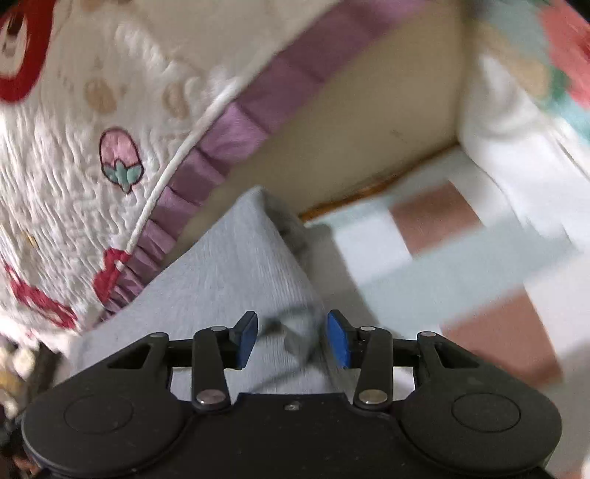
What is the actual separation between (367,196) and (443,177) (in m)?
0.086

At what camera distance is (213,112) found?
223 mm

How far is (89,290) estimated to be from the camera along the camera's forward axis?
1.378 ft

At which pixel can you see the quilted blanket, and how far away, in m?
(66,177), 0.257 m

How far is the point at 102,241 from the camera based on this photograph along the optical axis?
0.338 meters

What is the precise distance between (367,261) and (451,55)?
0.758ft

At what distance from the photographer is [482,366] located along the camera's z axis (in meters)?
0.060

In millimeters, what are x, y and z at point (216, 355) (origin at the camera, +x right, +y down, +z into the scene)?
(-22, 30, 77)

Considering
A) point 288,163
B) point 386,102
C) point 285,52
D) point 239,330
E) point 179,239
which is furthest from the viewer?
point 179,239

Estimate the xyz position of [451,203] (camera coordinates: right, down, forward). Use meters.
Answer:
(0.147, -0.048, 0.215)

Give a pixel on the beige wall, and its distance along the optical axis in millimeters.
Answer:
[354,122], 243 millimeters

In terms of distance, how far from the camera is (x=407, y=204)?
244 millimetres

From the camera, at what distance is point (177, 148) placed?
0.249m

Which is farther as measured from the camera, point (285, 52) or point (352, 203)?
point (352, 203)

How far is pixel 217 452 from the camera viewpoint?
4.0cm

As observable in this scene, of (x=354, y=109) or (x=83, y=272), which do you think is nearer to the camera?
(x=354, y=109)

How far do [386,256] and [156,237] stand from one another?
0.284m

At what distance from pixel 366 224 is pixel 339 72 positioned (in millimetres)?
147

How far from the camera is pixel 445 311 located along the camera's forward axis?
169 millimetres
